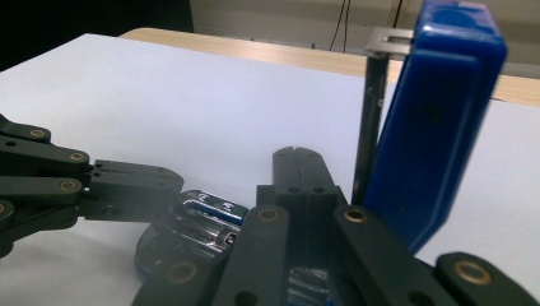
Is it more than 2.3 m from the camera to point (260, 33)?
no

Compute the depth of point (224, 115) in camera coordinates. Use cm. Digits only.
25.3

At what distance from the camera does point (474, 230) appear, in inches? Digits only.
6.3

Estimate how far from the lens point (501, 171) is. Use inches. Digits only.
7.6

